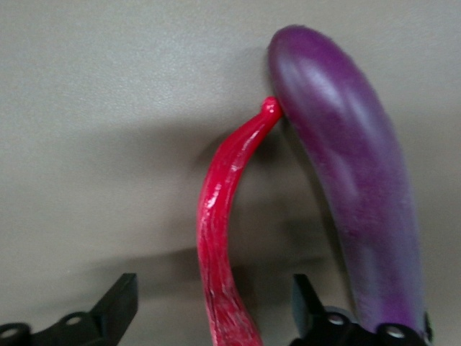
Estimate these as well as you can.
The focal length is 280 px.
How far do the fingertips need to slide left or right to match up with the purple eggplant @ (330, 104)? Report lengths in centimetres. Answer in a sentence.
Centering the tool tip on the purple eggplant @ (330, 104) calls for a sideways translation of 5.3 centimetres to the right.

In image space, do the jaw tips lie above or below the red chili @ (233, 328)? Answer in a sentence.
The jaw tips appear above the red chili @ (233, 328) in the shot.

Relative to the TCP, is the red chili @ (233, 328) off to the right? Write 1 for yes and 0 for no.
1

